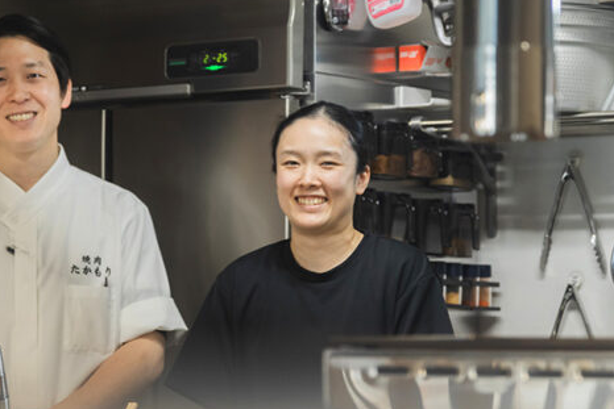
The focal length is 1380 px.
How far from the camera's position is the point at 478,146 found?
4.25m

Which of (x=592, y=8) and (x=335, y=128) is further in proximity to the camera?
(x=592, y=8)

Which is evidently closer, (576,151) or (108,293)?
(108,293)

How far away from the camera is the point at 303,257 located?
9.60ft

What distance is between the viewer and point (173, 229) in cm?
400

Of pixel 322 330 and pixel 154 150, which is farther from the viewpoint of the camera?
pixel 154 150

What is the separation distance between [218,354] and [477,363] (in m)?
1.74

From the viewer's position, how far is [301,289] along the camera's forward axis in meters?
2.88

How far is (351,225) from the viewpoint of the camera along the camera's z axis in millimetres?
2956

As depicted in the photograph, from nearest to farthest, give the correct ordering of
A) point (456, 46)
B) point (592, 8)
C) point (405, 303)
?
point (456, 46)
point (405, 303)
point (592, 8)

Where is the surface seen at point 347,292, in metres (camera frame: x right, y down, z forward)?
(0.08, 0.18, 2.86)

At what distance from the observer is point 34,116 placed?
3203mm

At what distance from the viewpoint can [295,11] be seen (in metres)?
3.80

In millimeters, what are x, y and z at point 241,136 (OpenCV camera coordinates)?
(-183, -192, 3869)

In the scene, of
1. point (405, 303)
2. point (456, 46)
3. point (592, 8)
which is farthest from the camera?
point (592, 8)

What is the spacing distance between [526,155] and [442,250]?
1.35 feet

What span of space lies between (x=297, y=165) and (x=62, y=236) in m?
0.66

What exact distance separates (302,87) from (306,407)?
1.27 metres

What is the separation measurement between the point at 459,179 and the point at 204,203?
0.77 meters

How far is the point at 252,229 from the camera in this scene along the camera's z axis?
389 cm

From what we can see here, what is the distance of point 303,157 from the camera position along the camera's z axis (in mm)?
2935

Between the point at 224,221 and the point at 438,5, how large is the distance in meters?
0.85

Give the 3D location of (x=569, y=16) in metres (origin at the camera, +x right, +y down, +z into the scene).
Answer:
(0.68, -0.49, 3.67)
